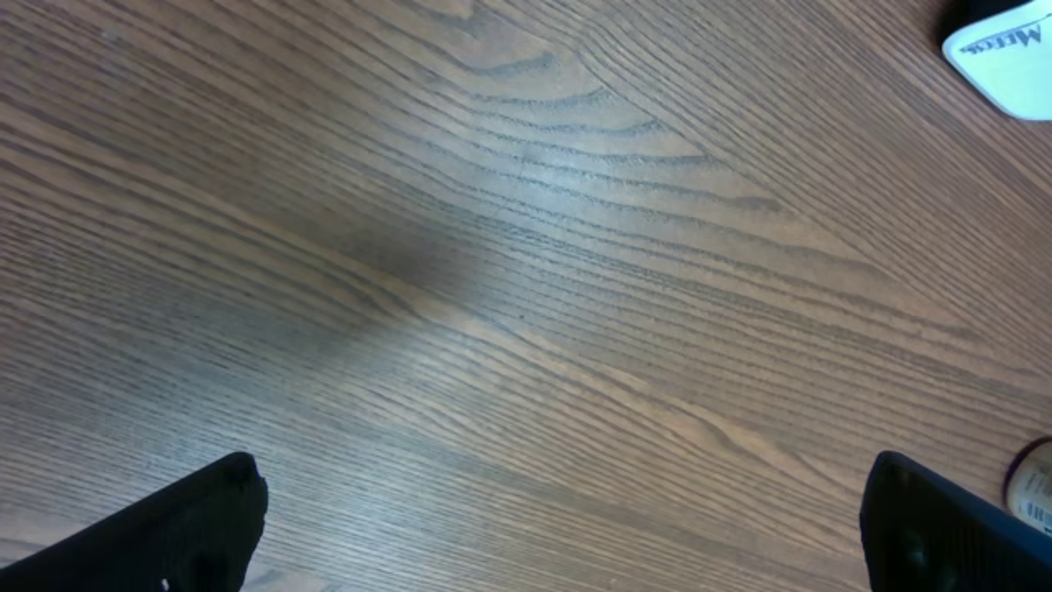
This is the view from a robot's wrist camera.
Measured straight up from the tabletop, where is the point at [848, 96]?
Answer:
~0.0 cm
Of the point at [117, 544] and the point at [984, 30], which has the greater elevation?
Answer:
the point at [117, 544]
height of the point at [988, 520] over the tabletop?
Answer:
~20.7 cm
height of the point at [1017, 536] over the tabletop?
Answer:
~21.0 cm
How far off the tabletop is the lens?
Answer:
~24.8 cm
